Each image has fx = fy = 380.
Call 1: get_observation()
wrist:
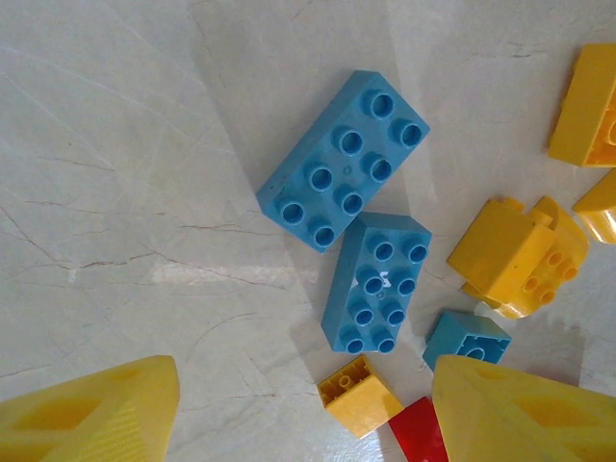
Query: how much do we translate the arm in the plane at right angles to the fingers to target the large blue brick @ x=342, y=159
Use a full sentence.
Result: The move is 1.4 centimeters to the right and 3.6 centimeters up.
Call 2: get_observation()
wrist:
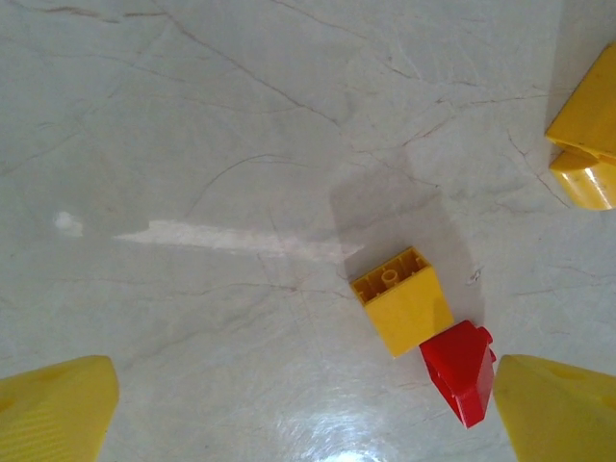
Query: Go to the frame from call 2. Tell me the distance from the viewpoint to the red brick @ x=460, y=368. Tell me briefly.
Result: Approximately 17.5 centimeters.
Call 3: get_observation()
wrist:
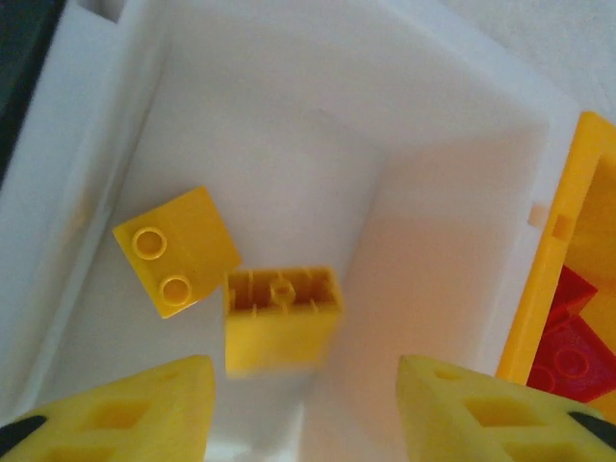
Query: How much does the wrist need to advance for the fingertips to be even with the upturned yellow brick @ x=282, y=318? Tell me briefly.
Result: Looks like 2.7 centimeters.
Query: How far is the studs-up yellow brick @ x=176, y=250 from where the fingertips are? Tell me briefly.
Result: 6.1 centimeters from the fingertips.
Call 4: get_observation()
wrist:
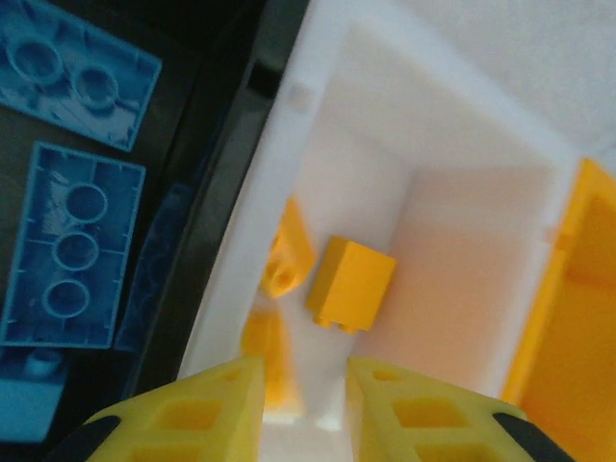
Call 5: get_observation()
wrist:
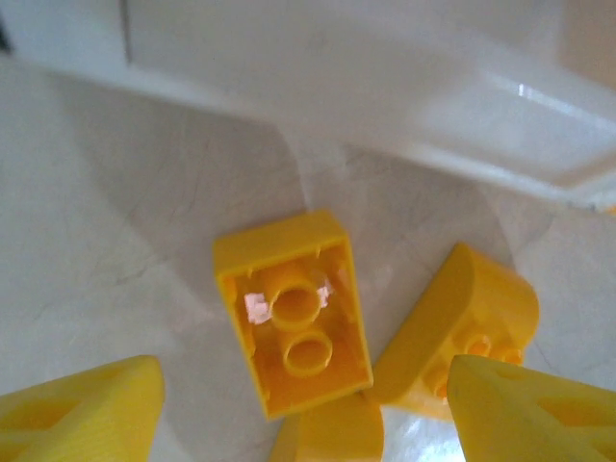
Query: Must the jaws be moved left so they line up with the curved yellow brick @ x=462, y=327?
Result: no
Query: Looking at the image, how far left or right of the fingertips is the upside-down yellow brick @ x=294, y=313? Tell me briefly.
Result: Best guess: 0.3 centimeters to the left.
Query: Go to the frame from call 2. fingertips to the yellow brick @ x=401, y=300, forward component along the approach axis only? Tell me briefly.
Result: Approx. 5.6 centimeters.
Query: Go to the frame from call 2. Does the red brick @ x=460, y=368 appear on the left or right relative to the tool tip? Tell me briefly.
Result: For the red brick @ x=460, y=368, it's right.
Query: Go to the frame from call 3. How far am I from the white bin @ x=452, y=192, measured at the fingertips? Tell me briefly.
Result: 7.8 centimeters.
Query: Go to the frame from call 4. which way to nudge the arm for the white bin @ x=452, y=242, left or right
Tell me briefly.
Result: That's right.
